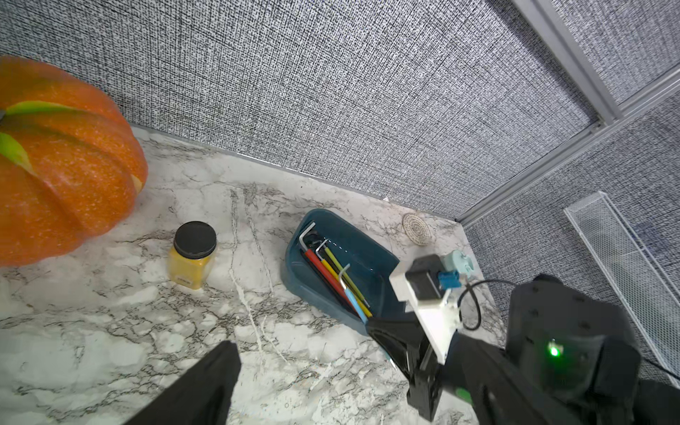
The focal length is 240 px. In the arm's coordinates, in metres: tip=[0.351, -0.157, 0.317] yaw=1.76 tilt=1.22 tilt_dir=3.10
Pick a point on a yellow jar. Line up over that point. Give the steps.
Yellow jar: at (192, 251)
Where the gripper would land: (217, 400)
Offset right in the picture ≈ -0.083 m
Offset up in the picture ≈ 0.122 m
Picture right, in the arm's axes = (cos(yaw), sin(yaw)) = (cos(1.76), sin(1.76)) = (-0.188, 0.982)
Picture up, in the arm's axes = (-sin(yaw), cos(yaw)) = (-0.982, -0.188)
Move = offset right × picture right + offset up × picture up = -0.083 × (-0.188, 0.982) + 0.122 × (-0.982, -0.188) = (-0.104, -0.104) m
Goal = tip + move = (0.351, -0.157) + (-0.104, -0.104) = (0.247, -0.261) m
Distance to move = √((-0.104)² + (-0.104)²) = 0.147 m
Lined up before the move (within 0.02 m)? 0.147 ≥ 0.02, so no
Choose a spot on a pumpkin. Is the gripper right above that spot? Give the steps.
Pumpkin: at (72, 155)
Where the gripper would land: (217, 400)
Offset right in the picture ≈ -0.210 m
Offset up in the picture ≈ 0.170 m
Picture right, in the arm's axes = (cos(yaw), sin(yaw)) = (cos(1.76), sin(1.76)) = (-0.188, 0.982)
Picture up, in the arm's axes = (-sin(yaw), cos(yaw)) = (-0.982, -0.188)
Move = offset right × picture right + offset up × picture up = -0.210 × (-0.188, 0.982) + 0.170 × (-0.982, -0.188) = (-0.127, -0.238) m
Goal = tip + move = (0.351, -0.157) + (-0.127, -0.238) = (0.224, -0.395) m
Distance to move = √((-0.127)² + (-0.238)²) = 0.270 m
Lined up (within 0.02 m)? 0.270 ≥ 0.02, so no
